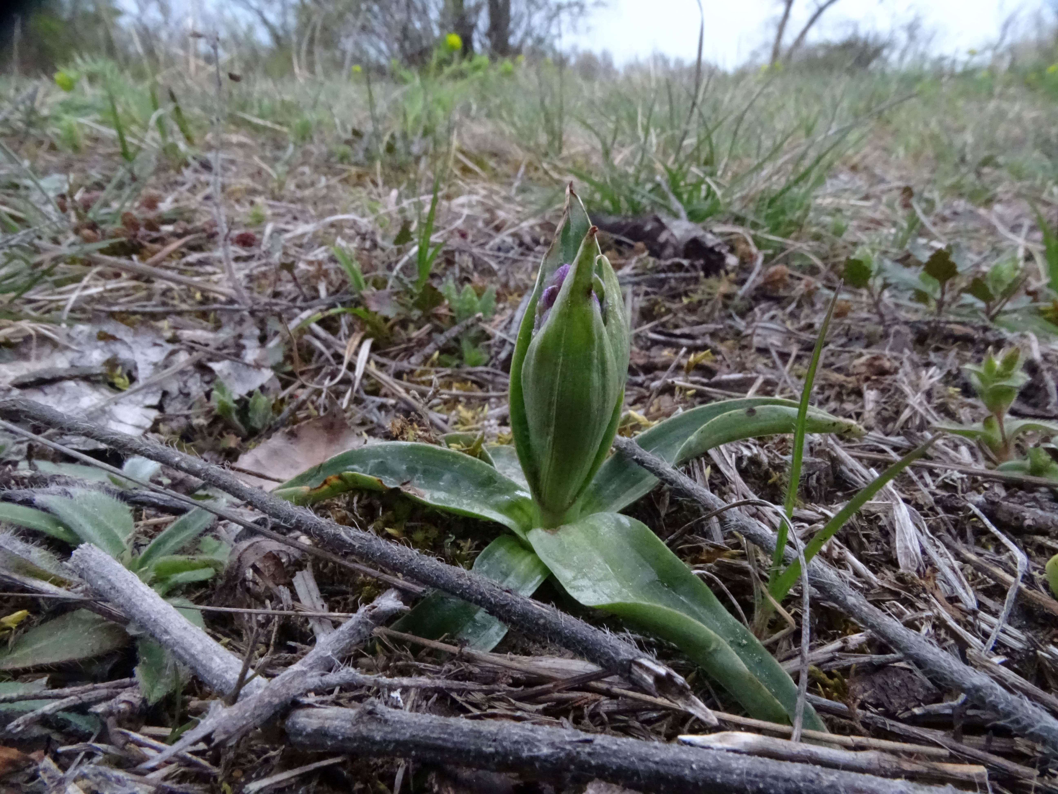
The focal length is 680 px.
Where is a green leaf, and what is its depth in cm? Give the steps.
Location: (548, 267)
Edges: (525, 478), (571, 186)
Size in the image = sqrt((571 - 525)^2 + (478 - 186)^2) = 296 px
Actual size: about 6.8 cm
Depth = focal length * actual size / size in the image = 680 * 6.8 / 296 = 15.6 cm
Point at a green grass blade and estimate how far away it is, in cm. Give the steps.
Location: (801, 434)
Edges: (774, 576), (839, 284)
Size in the image = sqrt((839 - 774)^2 + (576 - 284)^2) = 299 px
Actual size: about 5.7 cm
Depth = focal length * actual size / size in the image = 680 * 5.7 / 299 = 13.0 cm
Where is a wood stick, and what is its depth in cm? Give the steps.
Location: (286, 679)
Edges: (140, 767), (400, 600)
Size in the image = sqrt((400 - 140)^2 + (767 - 600)^2) = 309 px
Actual size: about 5.0 cm
Depth = focal length * actual size / size in the image = 680 * 5.0 / 309 = 11.0 cm
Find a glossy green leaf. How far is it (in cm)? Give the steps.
Location: (667, 607)
Edges: (561, 526), (823, 727)
Size in the image = sqrt((823 - 561)^2 + (727 - 526)^2) = 330 px
Actual size: about 6.6 cm
Depth = focal length * actual size / size in the image = 680 * 6.6 / 330 = 13.6 cm
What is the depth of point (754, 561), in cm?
15.2
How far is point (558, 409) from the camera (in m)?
0.143
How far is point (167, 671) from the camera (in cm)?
12.7
